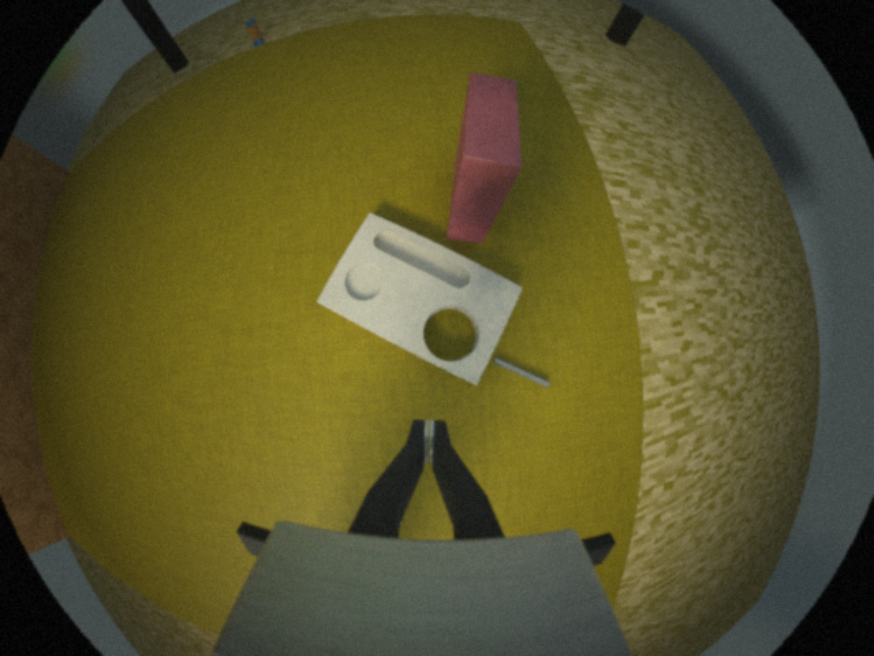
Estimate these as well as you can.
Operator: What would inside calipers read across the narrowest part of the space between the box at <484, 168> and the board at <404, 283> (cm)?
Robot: 1.5 centimeters
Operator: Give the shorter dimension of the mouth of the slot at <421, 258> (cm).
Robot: 1.9 centimeters
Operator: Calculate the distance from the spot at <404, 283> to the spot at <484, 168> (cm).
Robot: 11.9 centimeters
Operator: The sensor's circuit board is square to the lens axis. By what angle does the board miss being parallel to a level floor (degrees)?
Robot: 6 degrees
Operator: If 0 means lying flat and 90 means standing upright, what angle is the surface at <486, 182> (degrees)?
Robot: 90 degrees
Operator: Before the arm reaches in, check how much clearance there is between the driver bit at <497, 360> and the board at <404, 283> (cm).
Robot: 0.7 centimeters
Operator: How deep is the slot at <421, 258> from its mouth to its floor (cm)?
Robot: 1.0 centimeters
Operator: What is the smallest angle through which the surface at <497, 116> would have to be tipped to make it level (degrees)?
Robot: 0 degrees
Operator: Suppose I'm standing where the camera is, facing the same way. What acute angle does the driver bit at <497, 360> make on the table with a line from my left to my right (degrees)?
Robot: 25 degrees
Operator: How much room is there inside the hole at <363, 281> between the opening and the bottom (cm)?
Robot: 0.5 centimeters
